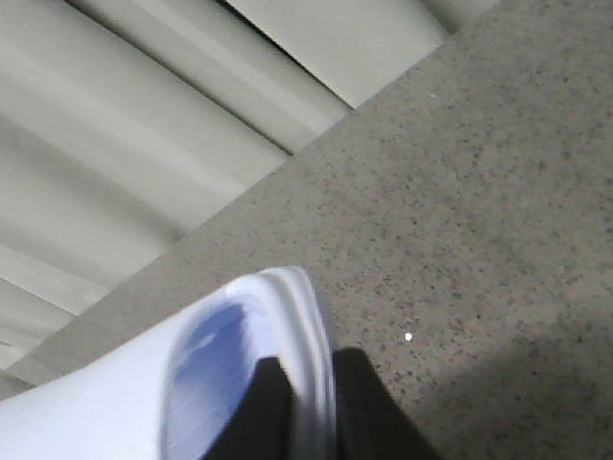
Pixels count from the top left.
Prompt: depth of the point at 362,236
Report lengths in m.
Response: 0.42 meters

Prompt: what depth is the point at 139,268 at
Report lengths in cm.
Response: 69 centimeters

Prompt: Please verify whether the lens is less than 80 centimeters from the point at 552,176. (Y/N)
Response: Y

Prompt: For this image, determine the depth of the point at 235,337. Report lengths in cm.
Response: 16 centimeters

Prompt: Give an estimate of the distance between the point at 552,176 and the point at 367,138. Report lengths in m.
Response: 0.18 meters

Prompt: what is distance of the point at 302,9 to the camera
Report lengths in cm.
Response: 45 centimeters

